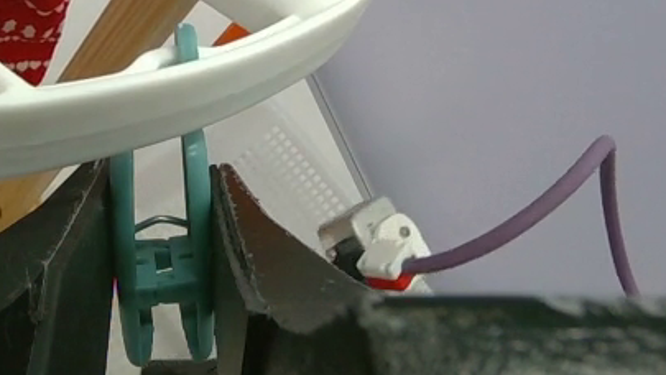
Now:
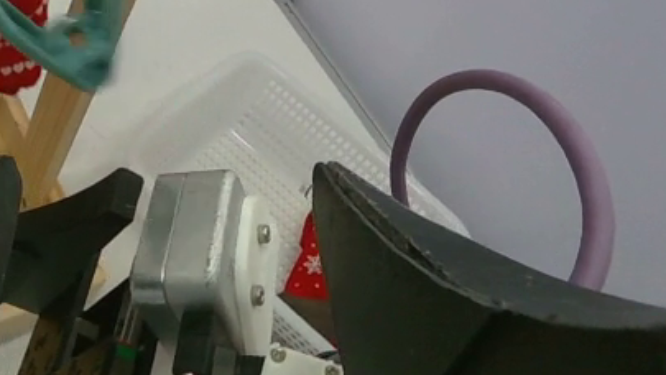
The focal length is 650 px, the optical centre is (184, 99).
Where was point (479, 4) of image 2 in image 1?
[497, 85]
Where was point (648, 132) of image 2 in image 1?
[650, 251]
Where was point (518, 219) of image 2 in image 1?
hidden
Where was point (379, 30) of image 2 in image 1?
[388, 90]
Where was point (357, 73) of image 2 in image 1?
[358, 129]
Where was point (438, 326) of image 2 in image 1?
on the gripper
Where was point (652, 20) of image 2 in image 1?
out of view
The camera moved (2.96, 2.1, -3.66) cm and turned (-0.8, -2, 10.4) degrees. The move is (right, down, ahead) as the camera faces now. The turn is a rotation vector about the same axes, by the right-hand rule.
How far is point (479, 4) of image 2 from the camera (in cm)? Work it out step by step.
Match in image 1: (497, 85)
Lens distortion: small
With the camera's turn undone = (497, 85) rotated by (0.8, 2, -10.4) degrees = (517, 16)
Shift in x = 517 - 479 = 38 px
Pixels from centre = 517 - 184 = 333 px
Depth = (focal length × move right - pixels from centre × move ahead) / shift = (650 × 2.96 - 333 × (-3.66)) / 38 = (1924 - (-1218.78)) / 38 = 3142.78 / 38 = 82.7 cm
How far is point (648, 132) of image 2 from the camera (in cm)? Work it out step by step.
Match in image 1: (650, 251)
Lens distortion: too large to triangulate
Depth by eye ≈ 68.8 cm
